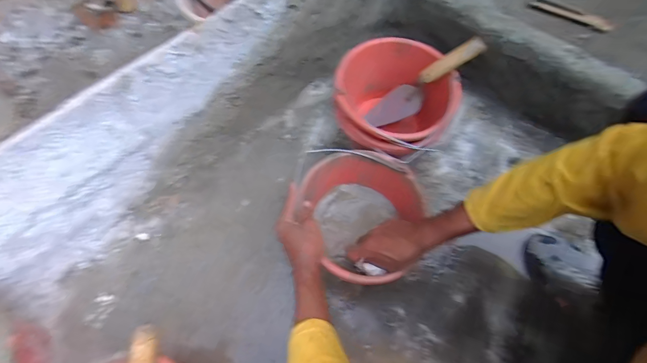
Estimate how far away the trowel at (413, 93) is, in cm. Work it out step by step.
Opposite edges: (369, 124), (486, 46)
Actual span ≈ 29.5 cm
Apparent span = √((486 - 369)² + (124 - 46)²) = 141 px
Focal length ≈ 340 px
Depth = focal length · actual span / apparent span = 340 · 29.5 / 141 = 71.1 cm
